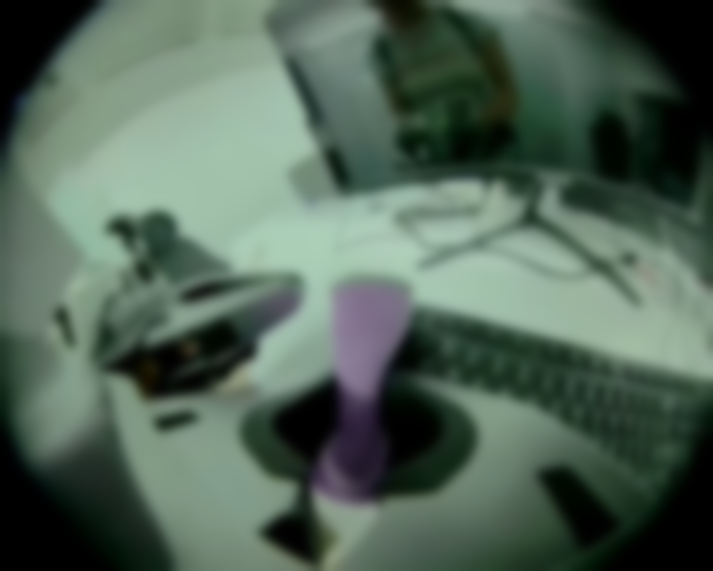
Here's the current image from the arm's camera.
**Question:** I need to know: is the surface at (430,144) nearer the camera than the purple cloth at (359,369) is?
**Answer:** No

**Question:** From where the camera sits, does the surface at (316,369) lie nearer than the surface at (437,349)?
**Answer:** No

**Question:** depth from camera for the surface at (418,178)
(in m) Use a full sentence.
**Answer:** The picture puts the surface at (418,178) at a depth of 0.196 m.

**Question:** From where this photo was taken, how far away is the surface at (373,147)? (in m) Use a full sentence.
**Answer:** The surface at (373,147) appears at a camera distance of 0.191 m.

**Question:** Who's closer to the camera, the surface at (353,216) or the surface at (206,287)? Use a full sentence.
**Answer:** In the depth comparison of the surface at (353,216) and the surface at (206,287), the closer one is the surface at (206,287).

